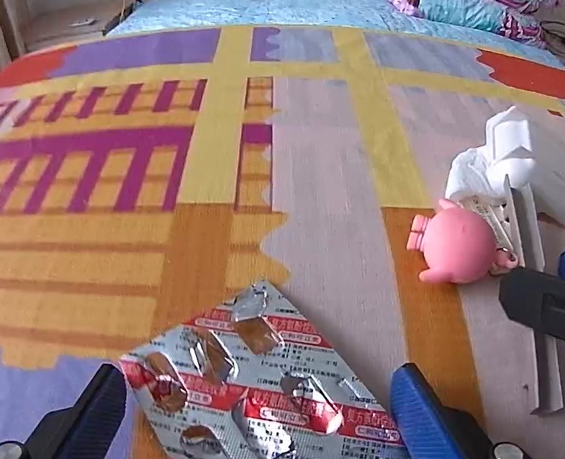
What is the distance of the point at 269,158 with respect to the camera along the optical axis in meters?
0.194

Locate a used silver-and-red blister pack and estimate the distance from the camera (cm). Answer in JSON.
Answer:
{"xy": [272, 449], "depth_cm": 10.4}

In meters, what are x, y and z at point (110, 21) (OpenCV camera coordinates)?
(-0.652, -0.824, 1.340)

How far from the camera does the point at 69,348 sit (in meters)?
0.125

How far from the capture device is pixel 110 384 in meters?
0.098

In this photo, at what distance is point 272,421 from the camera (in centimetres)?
10.9

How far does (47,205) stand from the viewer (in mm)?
172

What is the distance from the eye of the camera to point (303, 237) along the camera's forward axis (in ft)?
0.531

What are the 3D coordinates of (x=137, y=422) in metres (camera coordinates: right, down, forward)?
(-0.045, 0.059, 0.111)

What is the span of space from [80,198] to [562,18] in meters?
2.178

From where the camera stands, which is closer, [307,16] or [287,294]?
[287,294]

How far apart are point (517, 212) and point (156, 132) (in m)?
0.180

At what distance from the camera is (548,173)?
16.1cm

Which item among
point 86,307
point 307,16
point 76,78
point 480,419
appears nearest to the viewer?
point 480,419

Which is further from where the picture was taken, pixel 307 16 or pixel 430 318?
pixel 307 16

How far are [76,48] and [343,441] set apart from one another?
0.355 meters

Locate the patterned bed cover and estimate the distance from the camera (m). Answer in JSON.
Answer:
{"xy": [116, 243], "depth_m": 0.158}

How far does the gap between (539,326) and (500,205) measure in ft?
0.271

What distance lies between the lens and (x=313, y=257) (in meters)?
0.155
